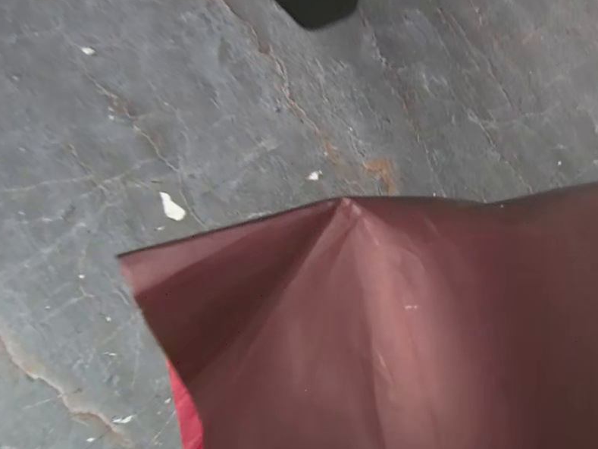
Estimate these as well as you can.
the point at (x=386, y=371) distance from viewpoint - 127mm.
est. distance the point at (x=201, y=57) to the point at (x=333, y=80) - 52mm.
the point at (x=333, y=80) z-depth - 234mm.
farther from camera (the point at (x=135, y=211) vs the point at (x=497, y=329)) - The point at (x=135, y=211).
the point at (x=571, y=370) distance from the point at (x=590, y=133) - 164mm.
